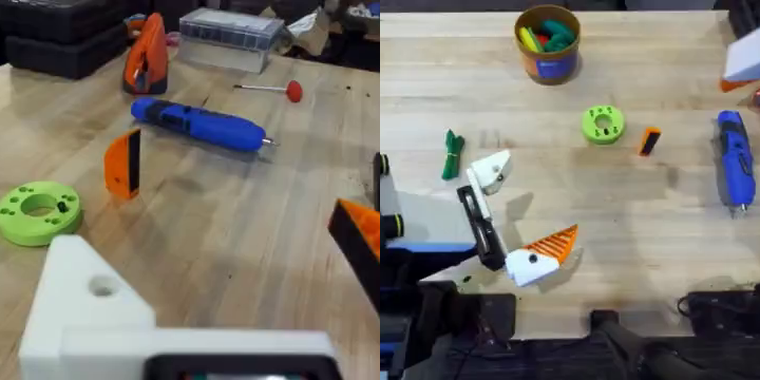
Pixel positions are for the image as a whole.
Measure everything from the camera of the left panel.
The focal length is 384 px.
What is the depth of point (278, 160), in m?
0.540
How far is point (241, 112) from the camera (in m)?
0.656
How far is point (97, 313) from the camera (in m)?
0.121
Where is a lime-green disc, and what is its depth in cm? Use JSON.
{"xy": [38, 212], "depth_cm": 42.4}
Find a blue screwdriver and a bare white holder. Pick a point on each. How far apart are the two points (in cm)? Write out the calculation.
Blue screwdriver: at (204, 125), depth: about 54.2 cm
Bare white holder: at (87, 306), depth: about 12.3 cm
Gap in the image plane: about 16.2 cm
Depth gap = 54.2 - 12.3 = 41.9 cm
Straight-line distance = sqrt(gap in the image plane^2 + depth gap^2) = sqrt(16.2^2 + 41.9^2) = 44.9 cm
